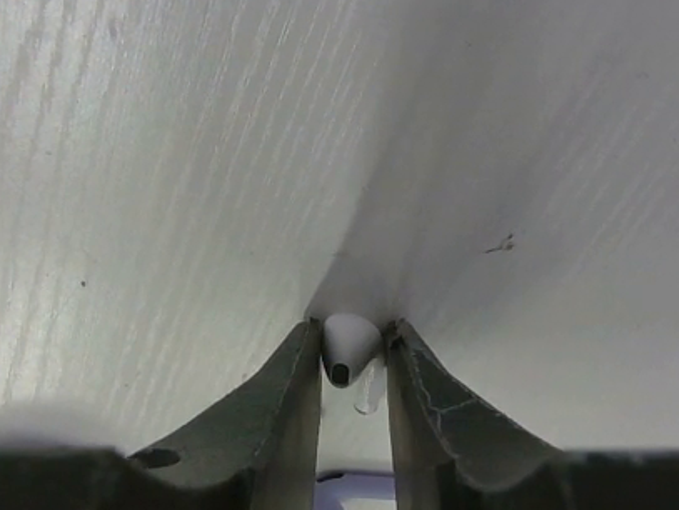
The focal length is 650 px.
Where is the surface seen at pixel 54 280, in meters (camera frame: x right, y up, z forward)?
(-0.063, -0.006, 0.145)

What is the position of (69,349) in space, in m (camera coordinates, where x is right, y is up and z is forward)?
(-0.065, -0.023, 0.157)

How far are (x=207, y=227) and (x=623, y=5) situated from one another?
87 mm

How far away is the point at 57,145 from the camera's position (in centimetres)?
12.5

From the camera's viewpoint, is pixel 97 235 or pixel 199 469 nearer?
pixel 199 469

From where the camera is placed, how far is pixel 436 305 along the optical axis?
0.478ft

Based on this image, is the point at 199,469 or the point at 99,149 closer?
the point at 199,469

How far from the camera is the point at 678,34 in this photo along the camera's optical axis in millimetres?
109

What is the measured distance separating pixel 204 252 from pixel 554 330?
81 millimetres

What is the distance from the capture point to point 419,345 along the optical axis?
0.12 meters

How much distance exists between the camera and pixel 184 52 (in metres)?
0.11

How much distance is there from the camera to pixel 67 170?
5.05 inches

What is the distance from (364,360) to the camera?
145 mm

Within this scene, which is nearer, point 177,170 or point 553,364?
point 177,170

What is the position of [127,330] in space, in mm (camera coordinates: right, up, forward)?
(-49, -18, 153)

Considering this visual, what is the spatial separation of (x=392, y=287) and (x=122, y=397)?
7.7 cm

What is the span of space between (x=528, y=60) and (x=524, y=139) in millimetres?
15

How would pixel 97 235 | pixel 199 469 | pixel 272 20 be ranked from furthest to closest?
pixel 97 235
pixel 272 20
pixel 199 469

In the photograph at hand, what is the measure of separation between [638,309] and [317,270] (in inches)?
2.87

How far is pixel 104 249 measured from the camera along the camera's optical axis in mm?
139

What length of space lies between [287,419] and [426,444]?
0.02 metres

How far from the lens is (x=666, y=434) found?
0.17 meters

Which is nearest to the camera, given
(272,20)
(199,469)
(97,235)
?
(199,469)
